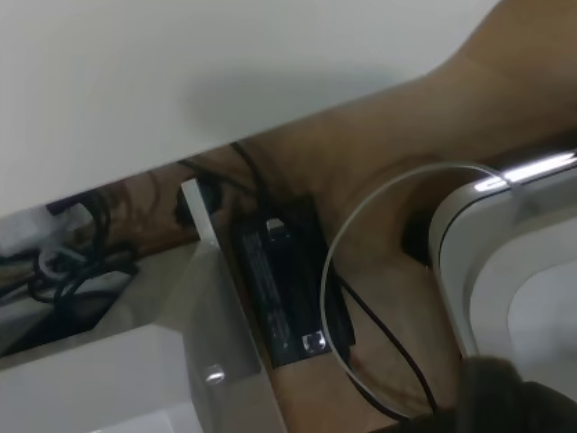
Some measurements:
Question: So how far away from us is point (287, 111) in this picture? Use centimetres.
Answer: 39 cm

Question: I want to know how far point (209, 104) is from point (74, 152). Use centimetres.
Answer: 7 cm

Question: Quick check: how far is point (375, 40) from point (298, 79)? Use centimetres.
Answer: 4 cm

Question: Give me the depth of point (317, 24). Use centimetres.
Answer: 38 cm

